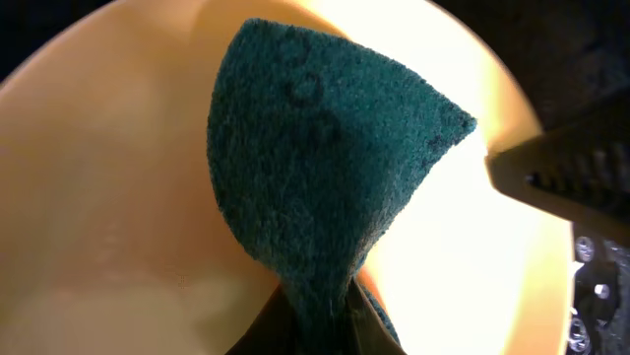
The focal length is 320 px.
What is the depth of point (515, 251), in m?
0.131
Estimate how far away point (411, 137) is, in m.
0.083
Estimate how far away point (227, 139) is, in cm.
8.4
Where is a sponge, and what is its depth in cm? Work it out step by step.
Position in the image: (333, 128)
Opposite edges: (249, 253), (373, 52)
Span in pixels = √((373 - 249)² + (253 - 52)²) = 236 px
Physical span ≈ 6.3 cm
Distance from the camera = focal length · physical span / span in pixels = 320 · 6.3 / 236 = 8.5 cm
